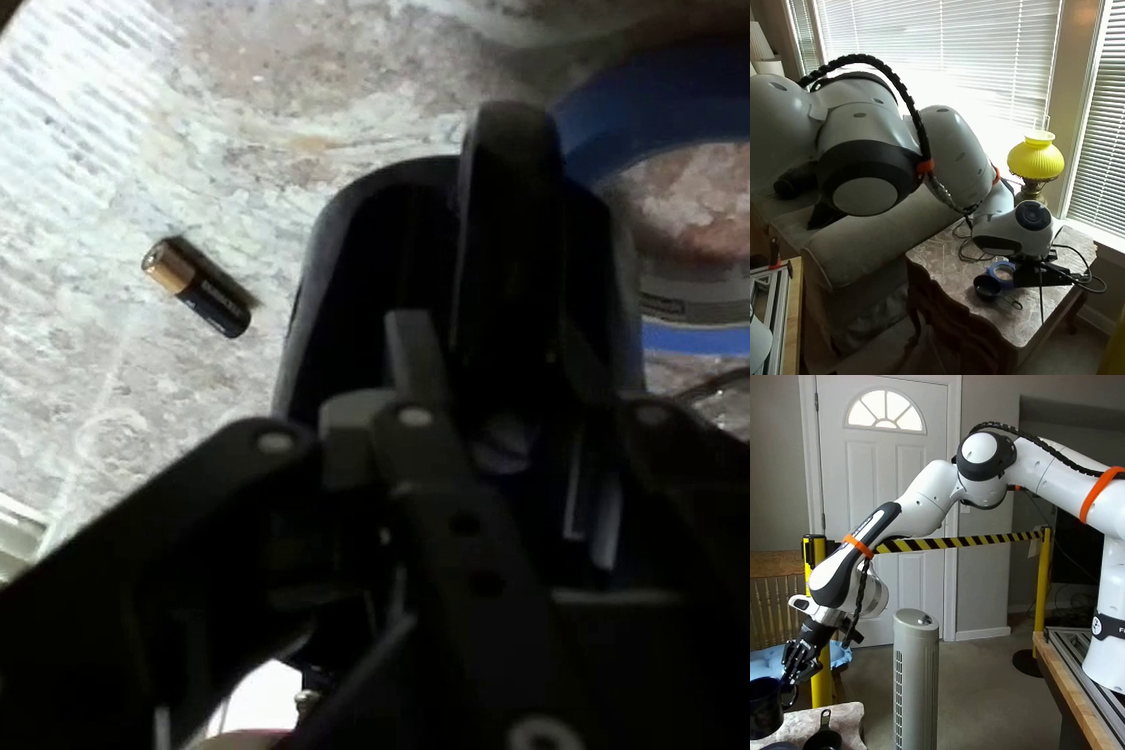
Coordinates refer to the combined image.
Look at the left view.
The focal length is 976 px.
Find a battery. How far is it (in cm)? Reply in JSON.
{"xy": [198, 290], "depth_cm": 37.1}
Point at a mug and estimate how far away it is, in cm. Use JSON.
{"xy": [330, 306], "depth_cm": 21.3}
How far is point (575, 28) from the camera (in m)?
0.26
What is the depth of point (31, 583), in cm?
9.6
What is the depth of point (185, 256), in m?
0.37
